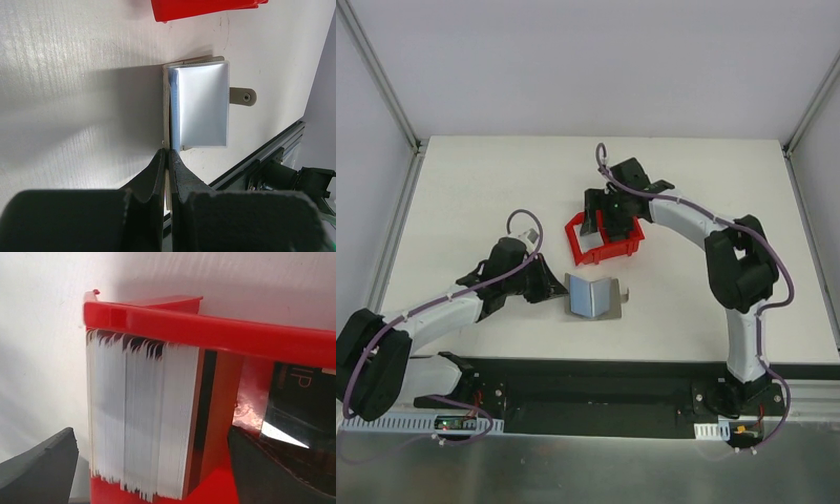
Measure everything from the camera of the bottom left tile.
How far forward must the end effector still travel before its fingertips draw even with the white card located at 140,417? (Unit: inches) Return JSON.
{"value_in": 0.3}
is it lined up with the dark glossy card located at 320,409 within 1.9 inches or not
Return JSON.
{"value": false}
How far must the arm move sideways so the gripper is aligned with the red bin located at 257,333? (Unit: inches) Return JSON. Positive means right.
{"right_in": 1.2}
